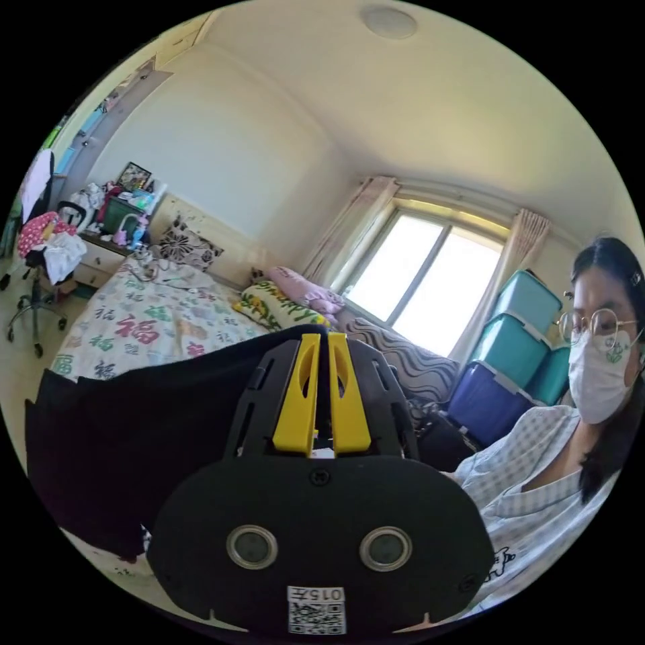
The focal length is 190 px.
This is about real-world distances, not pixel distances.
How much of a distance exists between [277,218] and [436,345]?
2418 mm

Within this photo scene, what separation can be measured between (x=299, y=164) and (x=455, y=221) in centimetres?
207.4

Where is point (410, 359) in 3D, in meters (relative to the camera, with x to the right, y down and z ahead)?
(0.657, 0.237, 1.378)

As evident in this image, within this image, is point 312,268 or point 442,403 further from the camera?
point 312,268

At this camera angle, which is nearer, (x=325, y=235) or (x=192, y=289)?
(x=192, y=289)

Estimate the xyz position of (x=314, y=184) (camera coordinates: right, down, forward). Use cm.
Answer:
(-17.6, -200.5, 215.5)

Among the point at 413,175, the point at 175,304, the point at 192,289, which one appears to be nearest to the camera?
the point at 175,304

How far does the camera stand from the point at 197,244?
1.547m

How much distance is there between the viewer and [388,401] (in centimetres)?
7.4

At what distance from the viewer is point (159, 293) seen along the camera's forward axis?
102.3 centimetres

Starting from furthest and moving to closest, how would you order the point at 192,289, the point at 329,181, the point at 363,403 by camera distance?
the point at 329,181 > the point at 192,289 > the point at 363,403

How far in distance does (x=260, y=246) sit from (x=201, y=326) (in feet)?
5.075

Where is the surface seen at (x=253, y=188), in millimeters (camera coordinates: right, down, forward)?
(-876, -1685, 1784)

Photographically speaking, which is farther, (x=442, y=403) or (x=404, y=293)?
(x=404, y=293)

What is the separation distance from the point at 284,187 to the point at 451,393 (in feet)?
9.222

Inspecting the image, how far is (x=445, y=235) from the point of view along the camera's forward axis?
173.0 centimetres

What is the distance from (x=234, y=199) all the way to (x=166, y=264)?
1.118 m

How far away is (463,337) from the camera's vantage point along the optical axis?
1268 millimetres

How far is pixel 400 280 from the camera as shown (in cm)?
202.1

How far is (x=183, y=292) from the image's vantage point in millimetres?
1269

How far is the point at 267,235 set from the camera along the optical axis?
7.322 ft

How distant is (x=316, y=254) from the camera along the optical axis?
2.465 metres

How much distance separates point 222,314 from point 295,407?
1593mm
